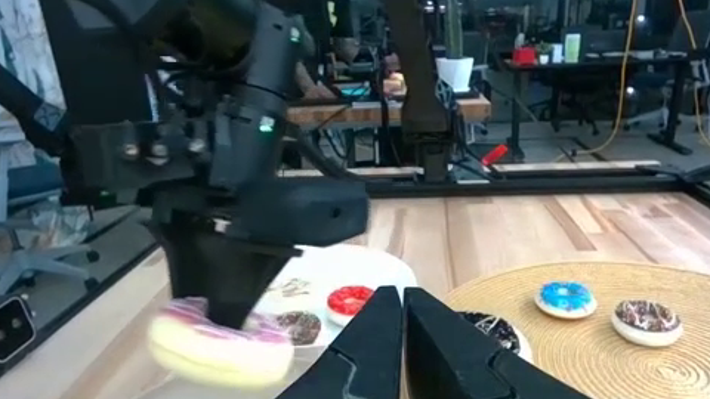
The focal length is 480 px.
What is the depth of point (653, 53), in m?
3.846
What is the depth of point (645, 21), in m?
3.834
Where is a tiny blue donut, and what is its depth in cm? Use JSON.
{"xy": [564, 299], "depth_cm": 42.2}
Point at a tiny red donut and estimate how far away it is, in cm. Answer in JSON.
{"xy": [354, 291], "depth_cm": 44.5}
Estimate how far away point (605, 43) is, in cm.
381.0
